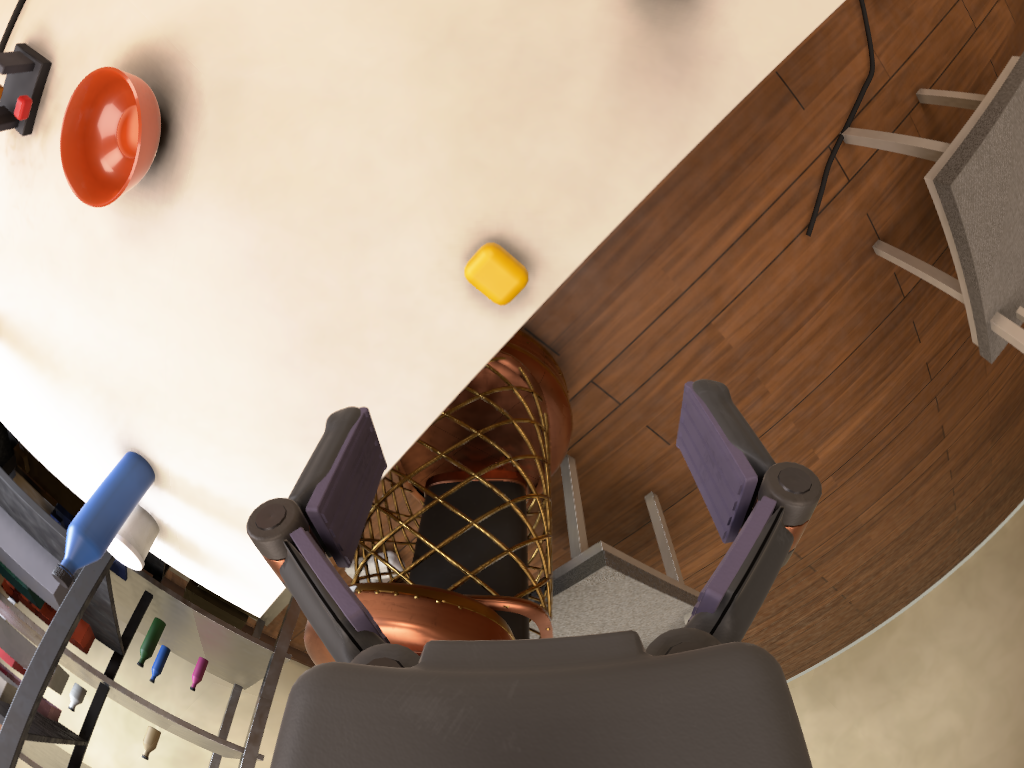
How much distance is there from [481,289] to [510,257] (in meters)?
0.03

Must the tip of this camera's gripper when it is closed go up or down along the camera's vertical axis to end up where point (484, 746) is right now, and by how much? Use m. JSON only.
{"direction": "down", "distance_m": 0.029}

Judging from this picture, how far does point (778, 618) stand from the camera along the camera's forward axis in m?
2.22

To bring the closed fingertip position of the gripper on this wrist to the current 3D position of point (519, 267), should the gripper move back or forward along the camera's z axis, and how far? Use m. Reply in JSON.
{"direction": "forward", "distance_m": 0.184}

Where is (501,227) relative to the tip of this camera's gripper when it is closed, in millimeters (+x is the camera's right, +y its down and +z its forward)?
(-13, -132, 187)

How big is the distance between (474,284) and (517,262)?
0.118 feet

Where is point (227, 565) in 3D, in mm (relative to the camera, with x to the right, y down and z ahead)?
(-473, 302, 586)

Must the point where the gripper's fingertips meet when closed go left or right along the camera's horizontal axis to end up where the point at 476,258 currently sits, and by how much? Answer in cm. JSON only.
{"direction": "left", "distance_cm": 3.1}

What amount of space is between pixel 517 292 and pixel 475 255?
42 millimetres

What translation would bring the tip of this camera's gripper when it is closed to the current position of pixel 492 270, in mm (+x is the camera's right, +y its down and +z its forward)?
(-19, -96, 179)

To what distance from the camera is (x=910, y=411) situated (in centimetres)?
135.2

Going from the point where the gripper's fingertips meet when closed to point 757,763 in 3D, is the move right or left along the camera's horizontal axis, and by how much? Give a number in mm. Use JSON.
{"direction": "right", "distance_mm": 23}

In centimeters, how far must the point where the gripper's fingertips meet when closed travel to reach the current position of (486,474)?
108.0

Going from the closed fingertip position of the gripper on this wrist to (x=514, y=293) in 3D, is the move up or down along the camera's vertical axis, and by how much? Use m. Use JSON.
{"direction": "up", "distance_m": 0.081}

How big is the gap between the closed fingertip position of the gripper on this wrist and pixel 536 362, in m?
0.95

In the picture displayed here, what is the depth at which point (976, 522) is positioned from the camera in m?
1.93

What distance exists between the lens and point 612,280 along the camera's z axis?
44.09 inches

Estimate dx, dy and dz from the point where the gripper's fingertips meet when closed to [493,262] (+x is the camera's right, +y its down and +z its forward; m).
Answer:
(-0.018, -0.101, 0.176)

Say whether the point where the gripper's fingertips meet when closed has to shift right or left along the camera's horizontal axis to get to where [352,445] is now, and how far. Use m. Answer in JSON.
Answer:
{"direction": "left", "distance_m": 0.050}

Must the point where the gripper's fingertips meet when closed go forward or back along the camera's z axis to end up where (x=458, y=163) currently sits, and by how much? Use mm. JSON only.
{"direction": "forward", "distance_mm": 161}
